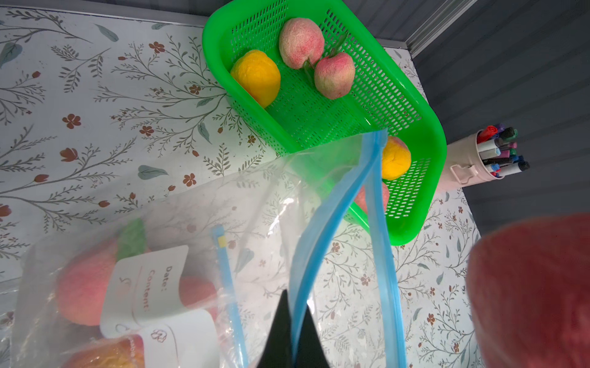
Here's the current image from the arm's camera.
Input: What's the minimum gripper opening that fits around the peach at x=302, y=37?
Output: 2.9 inches
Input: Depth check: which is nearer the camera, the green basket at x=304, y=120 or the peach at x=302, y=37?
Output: the peach
